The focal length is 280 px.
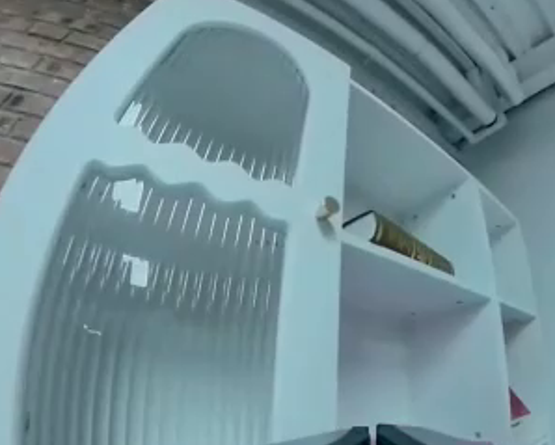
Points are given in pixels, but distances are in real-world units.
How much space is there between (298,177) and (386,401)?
1.664 ft

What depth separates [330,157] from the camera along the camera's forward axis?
346 mm

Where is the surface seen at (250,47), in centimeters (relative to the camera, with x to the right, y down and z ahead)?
(-4.8, -24.0, 38.9)

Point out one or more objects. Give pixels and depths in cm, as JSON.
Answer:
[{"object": "small dark knob", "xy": [330, 213], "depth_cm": 29.2}]

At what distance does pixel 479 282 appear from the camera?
0.47 m

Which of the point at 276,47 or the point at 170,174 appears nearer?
the point at 170,174

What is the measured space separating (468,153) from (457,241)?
3.608ft

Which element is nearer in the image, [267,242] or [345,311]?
[267,242]

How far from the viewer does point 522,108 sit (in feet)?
3.60

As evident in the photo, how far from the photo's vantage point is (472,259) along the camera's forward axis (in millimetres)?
512

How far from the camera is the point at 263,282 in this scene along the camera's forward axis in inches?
9.79

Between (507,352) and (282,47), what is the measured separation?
0.87 meters

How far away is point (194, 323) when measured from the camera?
21.5 centimetres

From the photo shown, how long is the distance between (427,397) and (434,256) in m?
0.35

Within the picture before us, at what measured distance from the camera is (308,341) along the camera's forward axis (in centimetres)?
23.1

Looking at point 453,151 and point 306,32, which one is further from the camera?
point 453,151

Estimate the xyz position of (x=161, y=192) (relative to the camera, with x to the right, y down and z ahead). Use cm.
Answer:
(-9.8, -2.6, 25.0)

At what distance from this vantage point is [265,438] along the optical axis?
0.18 meters
